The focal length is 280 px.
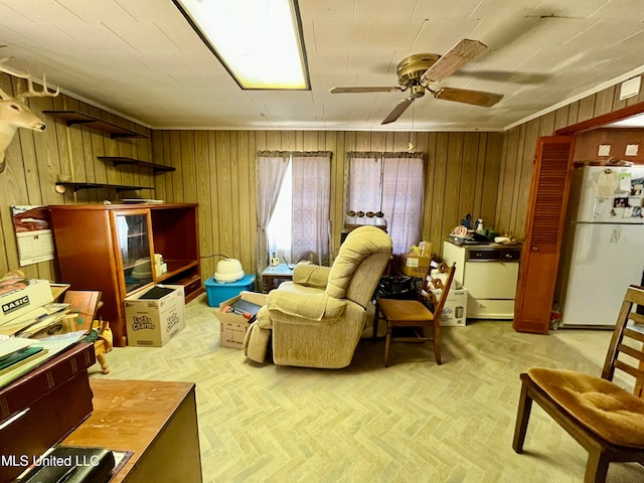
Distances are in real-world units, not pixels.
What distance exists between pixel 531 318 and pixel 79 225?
4.30m

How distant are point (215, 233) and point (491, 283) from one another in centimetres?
355

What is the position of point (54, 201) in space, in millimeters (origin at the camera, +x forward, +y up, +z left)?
(2449, 350, 2353)

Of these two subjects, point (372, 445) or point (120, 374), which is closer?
point (372, 445)

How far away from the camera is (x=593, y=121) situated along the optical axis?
7.59 ft

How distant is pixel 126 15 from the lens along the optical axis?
1452 millimetres

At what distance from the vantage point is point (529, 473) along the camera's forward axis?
1.39 meters

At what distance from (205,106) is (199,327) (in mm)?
2308

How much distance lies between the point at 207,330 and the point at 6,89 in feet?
8.12

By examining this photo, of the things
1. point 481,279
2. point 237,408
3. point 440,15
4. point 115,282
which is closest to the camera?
point 440,15

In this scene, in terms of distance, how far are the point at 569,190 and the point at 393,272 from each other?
2000mm

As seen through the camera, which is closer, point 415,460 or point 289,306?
point 415,460

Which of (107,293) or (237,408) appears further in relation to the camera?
(107,293)

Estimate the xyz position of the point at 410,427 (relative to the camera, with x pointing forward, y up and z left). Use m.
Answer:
(1.67, -1.11, -0.53)

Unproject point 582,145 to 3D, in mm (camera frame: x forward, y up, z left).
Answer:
(2867, 991, -2682)

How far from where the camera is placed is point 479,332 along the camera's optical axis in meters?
2.87

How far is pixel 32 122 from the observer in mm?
1923

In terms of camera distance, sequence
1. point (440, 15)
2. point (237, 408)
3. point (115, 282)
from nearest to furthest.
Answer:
point (440, 15) → point (237, 408) → point (115, 282)

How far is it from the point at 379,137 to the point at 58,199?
350cm

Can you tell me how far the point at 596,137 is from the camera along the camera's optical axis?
2.85 meters

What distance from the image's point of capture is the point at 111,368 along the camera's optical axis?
219cm

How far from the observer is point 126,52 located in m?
1.83

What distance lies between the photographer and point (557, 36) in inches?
62.7
